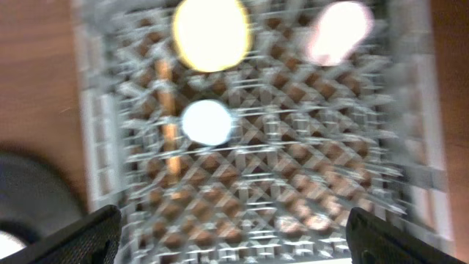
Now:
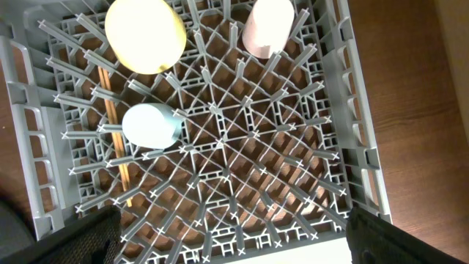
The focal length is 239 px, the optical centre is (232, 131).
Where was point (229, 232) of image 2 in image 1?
[271, 235]
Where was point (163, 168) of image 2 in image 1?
[211, 164]
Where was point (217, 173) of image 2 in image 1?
[265, 175]
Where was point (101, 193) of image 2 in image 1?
[148, 183]
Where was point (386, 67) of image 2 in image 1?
[452, 85]
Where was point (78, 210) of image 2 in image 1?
[131, 197]
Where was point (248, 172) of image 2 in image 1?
[295, 178]
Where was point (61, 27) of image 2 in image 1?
[129, 19]
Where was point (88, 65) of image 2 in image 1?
[150, 58]
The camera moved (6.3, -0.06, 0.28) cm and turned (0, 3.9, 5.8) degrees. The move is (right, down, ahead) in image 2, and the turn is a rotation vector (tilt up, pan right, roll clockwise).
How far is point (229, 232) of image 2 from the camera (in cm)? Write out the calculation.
Match in image 1: (271, 235)
Lens distortion: small
With the camera's turn undone = (271, 235) rotated by (0, -3.9, -5.8) degrees = (265, 230)
Shift in x = 265 - 229 = 36 px
Pixels from centre = 265 - 232 = 33 px
Depth = (focal length × move right - pixels from centre × move ahead) / shift = (239 × 6.3 - 33 × 0.28) / 36 = (1505.7 - 9.24) / 36 = 1496.46 / 36 = 41.6 cm
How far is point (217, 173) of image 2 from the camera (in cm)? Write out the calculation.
Match in image 1: (265, 175)
Lens distortion: small
With the camera's turn undone = (265, 175) rotated by (0, -3.9, -5.8) degrees = (253, 172)
Shift in x = 253 - 217 = 36 px
Pixels from centre = 253 - 232 = 21 px
Depth = (focal length × move right - pixels from centre × move ahead) / shift = (239 × 6.3 - 21 × 0.28) / 36 = (1505.7 - 5.88) / 36 = 1499.82 / 36 = 41.7 cm
